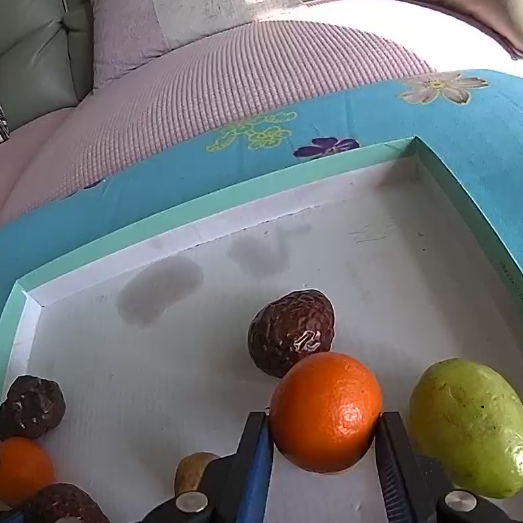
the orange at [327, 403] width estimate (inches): 1.2
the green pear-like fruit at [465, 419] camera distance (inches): 4.8
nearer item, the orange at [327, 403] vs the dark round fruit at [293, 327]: orange
